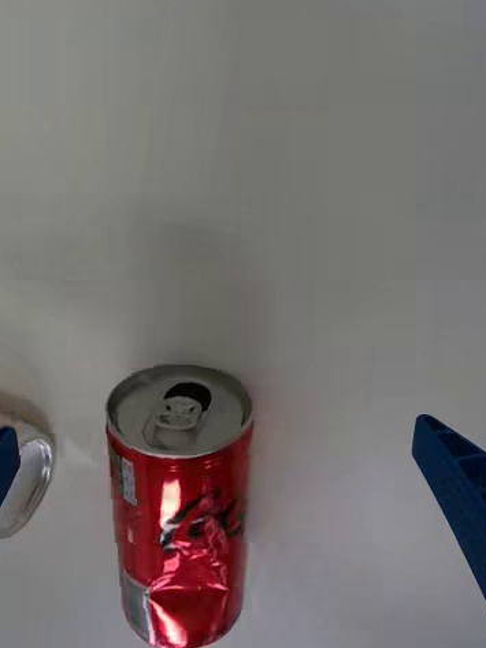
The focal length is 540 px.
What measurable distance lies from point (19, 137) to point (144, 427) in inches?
4.70

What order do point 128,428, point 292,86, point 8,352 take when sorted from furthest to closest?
point 8,352, point 128,428, point 292,86

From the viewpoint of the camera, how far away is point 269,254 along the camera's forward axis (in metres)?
0.19

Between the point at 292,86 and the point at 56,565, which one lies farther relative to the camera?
the point at 56,565

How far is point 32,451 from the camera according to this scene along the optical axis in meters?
0.25

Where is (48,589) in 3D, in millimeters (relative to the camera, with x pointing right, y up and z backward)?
(-114, -156, -320)

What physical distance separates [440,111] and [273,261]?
70mm

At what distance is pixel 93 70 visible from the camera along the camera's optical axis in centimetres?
17.7

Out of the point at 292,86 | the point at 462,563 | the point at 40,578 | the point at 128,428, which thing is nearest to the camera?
the point at 292,86

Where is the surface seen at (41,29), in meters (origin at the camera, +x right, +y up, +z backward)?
(-0.070, 0.103, -0.176)

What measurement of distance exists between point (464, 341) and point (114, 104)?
14.3cm

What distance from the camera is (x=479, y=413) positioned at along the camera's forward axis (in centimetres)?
18.9

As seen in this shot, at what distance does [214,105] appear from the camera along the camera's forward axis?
0.17 meters

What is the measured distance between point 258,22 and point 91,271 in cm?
11.2

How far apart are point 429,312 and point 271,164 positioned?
0.231 ft

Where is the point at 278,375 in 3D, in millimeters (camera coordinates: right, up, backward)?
(13, -19, -207)

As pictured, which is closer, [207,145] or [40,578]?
[207,145]

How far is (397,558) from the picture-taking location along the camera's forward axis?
0.746 feet

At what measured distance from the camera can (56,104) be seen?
7.34 inches

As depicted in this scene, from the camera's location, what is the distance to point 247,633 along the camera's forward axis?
278 millimetres

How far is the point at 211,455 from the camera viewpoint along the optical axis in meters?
0.18

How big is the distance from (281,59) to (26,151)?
10.5 cm
